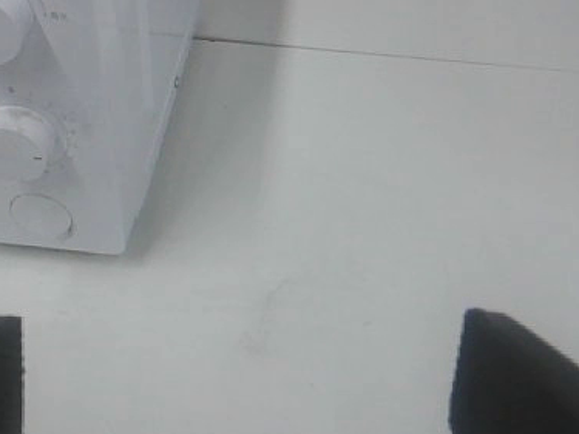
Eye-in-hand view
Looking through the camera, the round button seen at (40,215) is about 42 centimetres away.
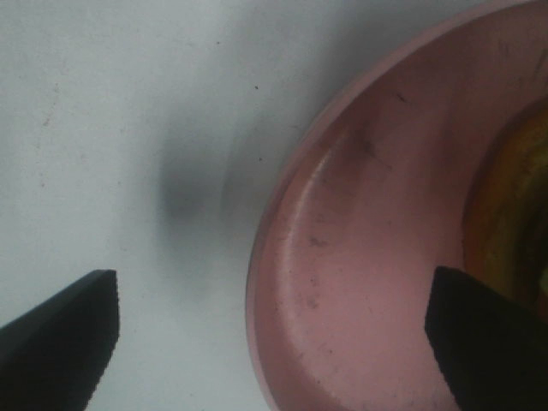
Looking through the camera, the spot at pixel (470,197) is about 15 centimetres away.
